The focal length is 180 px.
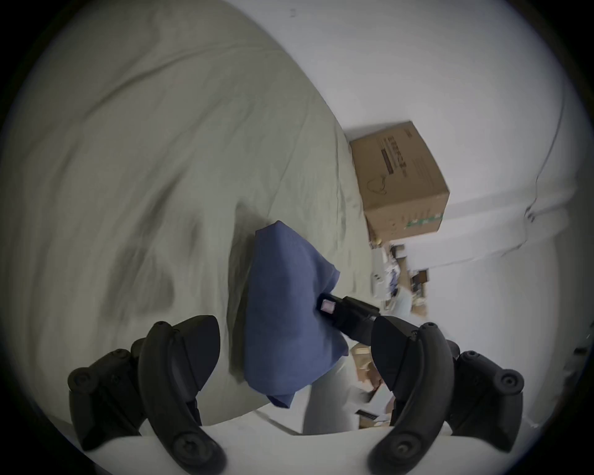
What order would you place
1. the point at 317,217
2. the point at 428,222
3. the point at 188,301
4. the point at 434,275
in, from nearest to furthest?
the point at 188,301
the point at 317,217
the point at 428,222
the point at 434,275

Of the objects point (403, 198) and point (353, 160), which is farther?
point (353, 160)

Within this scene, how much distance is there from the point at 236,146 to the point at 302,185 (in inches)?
6.42

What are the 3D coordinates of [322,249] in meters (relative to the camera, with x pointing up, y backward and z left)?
(-0.022, -0.360, -0.051)

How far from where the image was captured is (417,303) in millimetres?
2177

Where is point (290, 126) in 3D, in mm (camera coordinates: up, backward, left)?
(258, -354, 16)

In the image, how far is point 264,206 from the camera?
0.236m

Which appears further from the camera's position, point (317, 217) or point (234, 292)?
point (317, 217)

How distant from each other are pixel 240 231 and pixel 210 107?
17.7cm

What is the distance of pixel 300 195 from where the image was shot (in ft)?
1.062

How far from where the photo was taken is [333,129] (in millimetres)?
737

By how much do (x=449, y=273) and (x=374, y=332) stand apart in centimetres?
345.3

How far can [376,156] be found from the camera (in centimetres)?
95.6

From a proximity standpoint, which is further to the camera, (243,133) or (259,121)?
(259,121)

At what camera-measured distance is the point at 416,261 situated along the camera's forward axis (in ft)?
8.654

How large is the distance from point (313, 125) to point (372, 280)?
0.717m

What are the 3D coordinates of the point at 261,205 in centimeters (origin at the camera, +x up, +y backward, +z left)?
(4.4, -23.1, 4.8)

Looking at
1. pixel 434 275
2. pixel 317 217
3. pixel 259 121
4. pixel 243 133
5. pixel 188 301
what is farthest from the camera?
pixel 434 275

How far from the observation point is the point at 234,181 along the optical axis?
7.81 inches

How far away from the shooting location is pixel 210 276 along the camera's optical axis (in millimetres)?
152

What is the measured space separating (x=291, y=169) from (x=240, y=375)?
13.07 inches

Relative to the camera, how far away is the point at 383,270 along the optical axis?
841 millimetres

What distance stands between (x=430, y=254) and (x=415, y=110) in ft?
8.593
